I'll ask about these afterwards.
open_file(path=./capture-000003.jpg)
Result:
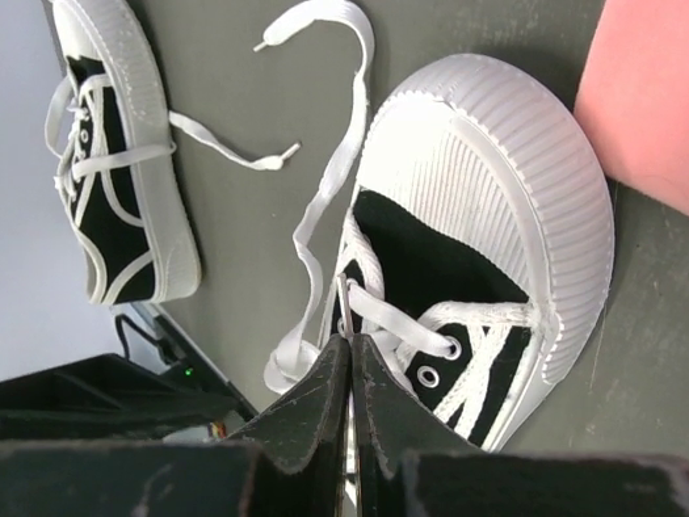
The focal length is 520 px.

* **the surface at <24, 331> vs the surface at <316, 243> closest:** the surface at <316, 243>
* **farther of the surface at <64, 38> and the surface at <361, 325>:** the surface at <64, 38>
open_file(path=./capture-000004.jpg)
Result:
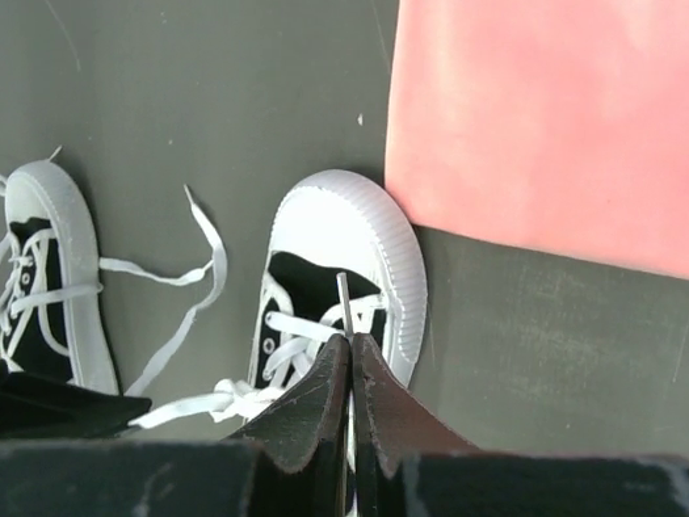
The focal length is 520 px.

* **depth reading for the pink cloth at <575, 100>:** 21.8 centimeters
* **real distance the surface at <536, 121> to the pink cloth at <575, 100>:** 1.8 centimeters
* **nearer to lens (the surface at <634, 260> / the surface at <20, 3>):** the surface at <634, 260>
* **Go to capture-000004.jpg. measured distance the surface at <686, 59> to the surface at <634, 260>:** 8.1 centimeters
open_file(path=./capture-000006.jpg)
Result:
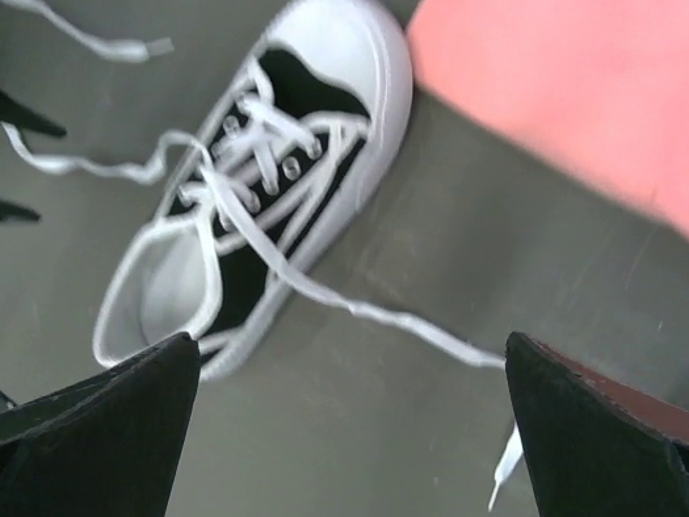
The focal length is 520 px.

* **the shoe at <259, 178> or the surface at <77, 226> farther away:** the surface at <77, 226>
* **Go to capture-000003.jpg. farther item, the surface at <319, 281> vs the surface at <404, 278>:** the surface at <319, 281>
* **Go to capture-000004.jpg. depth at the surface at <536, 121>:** 22.9 centimeters
